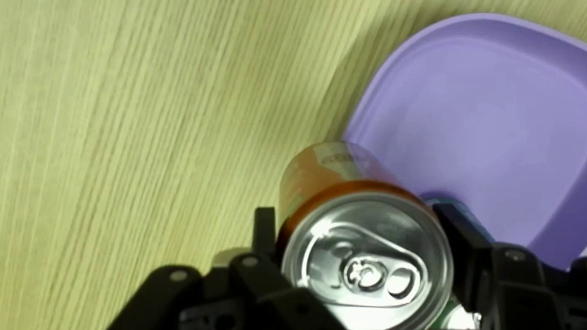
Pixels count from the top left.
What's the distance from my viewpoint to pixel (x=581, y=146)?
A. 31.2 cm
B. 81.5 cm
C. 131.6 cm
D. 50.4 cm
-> A
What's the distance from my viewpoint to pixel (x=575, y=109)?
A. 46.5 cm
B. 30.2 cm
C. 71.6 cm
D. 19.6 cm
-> B
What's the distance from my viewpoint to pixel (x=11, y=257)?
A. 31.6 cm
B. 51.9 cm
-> A
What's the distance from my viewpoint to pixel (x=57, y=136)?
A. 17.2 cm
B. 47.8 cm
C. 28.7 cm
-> C
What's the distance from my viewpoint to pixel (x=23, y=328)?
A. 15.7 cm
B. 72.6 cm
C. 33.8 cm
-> C
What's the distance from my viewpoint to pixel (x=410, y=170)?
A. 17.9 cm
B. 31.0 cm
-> B
